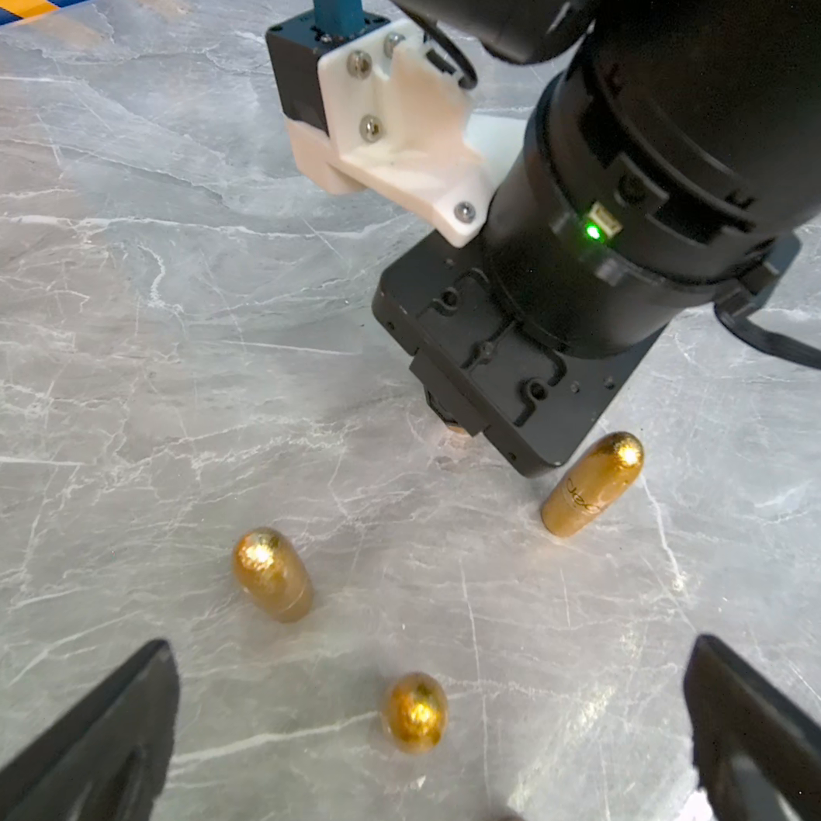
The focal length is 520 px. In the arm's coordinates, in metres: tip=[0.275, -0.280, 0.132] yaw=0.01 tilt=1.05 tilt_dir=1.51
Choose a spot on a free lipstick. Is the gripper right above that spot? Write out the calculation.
Free lipstick: at (415, 711)
Spot straight below the gripper: (415, 684)
Error right in the image ≈ 0.000 m
Error up in the image ≈ -0.005 m
Image right, in the arm's axes = (cos(yaw), sin(yaw)) = (cos(0.01), sin(0.01)) = (1.000, 0.010)
Image up, in the arm's axes = (-sin(yaw), cos(yaw)) = (-0.010, 1.000)
Move = error right · image right + error up · image up = 0.000 · (1.000, 0.010) + (-0.005) · (-0.010, 1.000) = (0.000, -0.005) m
New position = tip + move = (0.275, -0.280) + (0.000, -0.005) = (0.275, -0.285) m
Length of the move = √(0.000² + (-0.005)²) = 0.005 m
Lined up (within 0.02 m)? 0.005 < 0.02, so yes
